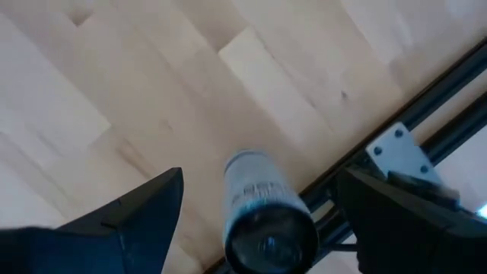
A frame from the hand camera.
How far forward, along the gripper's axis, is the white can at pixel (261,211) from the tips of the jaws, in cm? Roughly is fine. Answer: 2 cm.
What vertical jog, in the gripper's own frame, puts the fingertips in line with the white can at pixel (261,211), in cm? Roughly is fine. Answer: 3 cm down.
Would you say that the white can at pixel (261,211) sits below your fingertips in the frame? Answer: Yes.
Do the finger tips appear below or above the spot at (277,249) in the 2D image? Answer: Above.
